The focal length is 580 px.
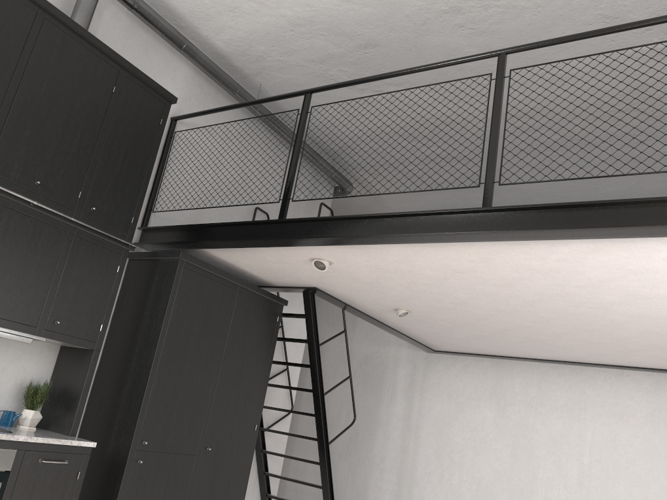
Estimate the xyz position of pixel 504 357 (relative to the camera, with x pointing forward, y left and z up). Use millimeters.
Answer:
(6884, -2030, -1272)

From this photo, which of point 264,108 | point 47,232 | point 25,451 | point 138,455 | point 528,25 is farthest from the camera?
point 264,108

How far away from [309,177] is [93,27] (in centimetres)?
299

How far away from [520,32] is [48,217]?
368 cm

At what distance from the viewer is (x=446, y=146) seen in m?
6.38

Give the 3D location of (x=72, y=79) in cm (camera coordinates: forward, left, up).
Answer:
(391, 175, 115)

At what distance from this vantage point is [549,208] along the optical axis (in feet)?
10.0

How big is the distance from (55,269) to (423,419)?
5006 mm

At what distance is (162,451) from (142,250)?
163 cm

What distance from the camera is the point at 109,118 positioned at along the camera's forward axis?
415cm

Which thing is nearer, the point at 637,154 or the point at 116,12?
the point at 116,12

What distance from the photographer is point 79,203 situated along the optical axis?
12.9ft

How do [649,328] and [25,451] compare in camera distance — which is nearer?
[25,451]

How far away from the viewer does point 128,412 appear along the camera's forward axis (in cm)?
413

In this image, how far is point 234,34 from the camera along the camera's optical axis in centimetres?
515

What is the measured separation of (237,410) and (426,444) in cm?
317

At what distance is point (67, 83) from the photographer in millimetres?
3877

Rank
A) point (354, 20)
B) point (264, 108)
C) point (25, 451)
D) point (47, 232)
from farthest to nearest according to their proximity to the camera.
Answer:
point (264, 108) > point (354, 20) > point (47, 232) > point (25, 451)

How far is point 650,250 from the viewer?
3.06 m

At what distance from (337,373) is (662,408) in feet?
13.1

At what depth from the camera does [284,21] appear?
487 cm

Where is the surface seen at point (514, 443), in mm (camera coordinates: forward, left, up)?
(6638, -2079, -2218)
